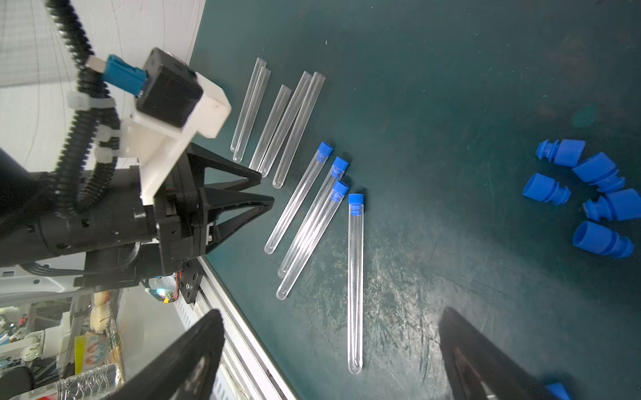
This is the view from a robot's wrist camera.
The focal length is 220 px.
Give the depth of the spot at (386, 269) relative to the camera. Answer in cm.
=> 21.8 centimeters from the camera.
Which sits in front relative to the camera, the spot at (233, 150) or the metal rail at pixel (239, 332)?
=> The metal rail at pixel (239, 332) is in front.
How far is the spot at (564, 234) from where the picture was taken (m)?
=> Looks like 0.150 meters.
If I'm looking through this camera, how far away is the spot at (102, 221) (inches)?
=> Close to 6.3 inches.
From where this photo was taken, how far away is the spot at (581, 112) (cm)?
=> Looks like 15.2 centimeters.
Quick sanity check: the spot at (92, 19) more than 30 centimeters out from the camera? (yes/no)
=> yes
